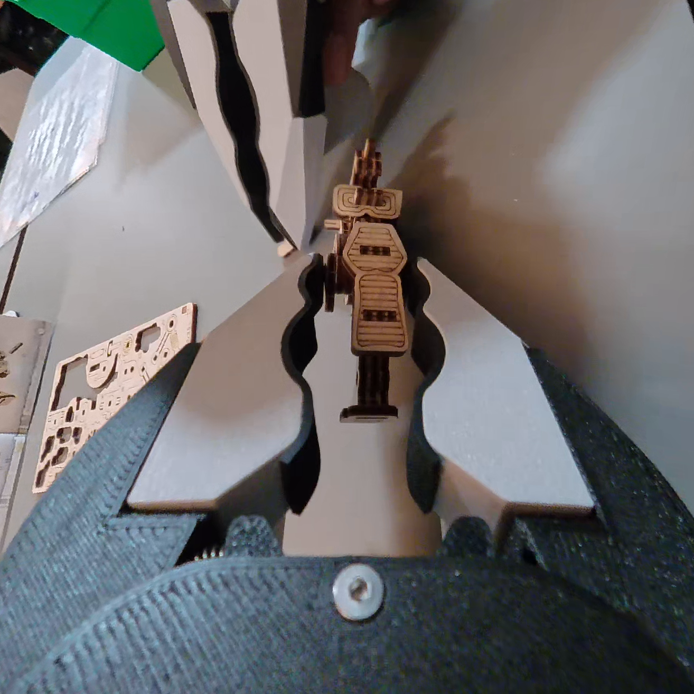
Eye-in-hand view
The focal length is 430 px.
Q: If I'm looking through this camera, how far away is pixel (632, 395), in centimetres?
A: 11.2 centimetres
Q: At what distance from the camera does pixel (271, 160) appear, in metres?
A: 0.158 metres
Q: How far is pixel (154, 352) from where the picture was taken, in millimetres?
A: 259 millimetres
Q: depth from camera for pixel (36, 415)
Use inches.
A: 13.7 inches
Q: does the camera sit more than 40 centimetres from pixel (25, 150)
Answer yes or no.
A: yes
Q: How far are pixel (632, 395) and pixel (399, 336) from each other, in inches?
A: 2.5 inches
